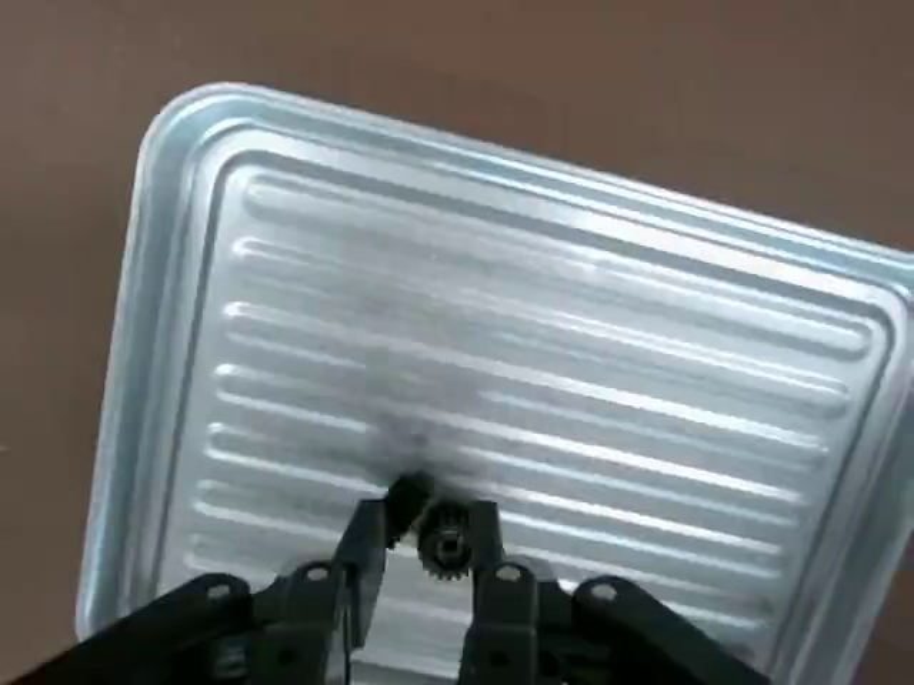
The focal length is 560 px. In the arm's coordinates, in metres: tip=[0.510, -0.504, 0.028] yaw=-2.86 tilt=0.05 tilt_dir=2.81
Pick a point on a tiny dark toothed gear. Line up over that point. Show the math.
Tiny dark toothed gear: at (443, 543)
Where the gripper would land: (432, 490)
Gap right in the picture ≈ 0.003 m
Gap up in the picture ≈ -0.013 m
Picture right, in the arm's axes = (cos(yaw), sin(yaw)) = (cos(-2.86), sin(-2.86)) = (-0.961, -0.278)
Picture up, in the arm's axes = (-sin(yaw), cos(yaw)) = (0.278, -0.961)
Move = gap right * picture right + gap up * picture up = 0.003 * (-0.961, -0.278) + (-0.013) * (0.278, -0.961) = (-0.006, 0.012) m
New position = tip + move = (0.510, -0.504) + (-0.006, 0.012) = (0.504, -0.492) m
Length of the move = sqrt((-0.006)^2 + 0.012^2) = 0.013 m
Lined up before moving (within 0.02 m)? 0.013 < 0.02, so yes
